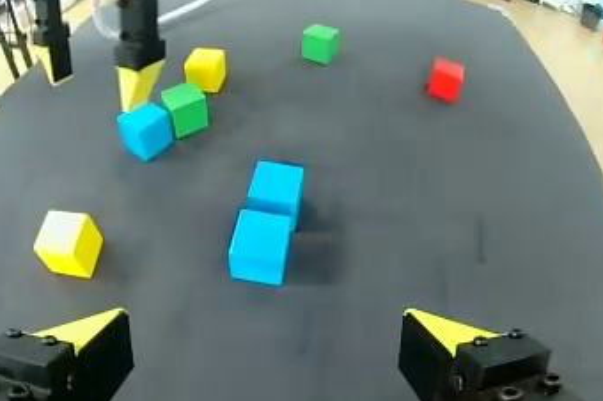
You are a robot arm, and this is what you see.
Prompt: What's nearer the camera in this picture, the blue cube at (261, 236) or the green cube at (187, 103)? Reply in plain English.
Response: The blue cube is closer to the camera.

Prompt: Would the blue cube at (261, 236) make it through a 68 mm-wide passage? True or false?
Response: True

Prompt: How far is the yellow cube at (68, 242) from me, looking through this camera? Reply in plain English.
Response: The camera is 191 mm from the yellow cube at (68, 242).

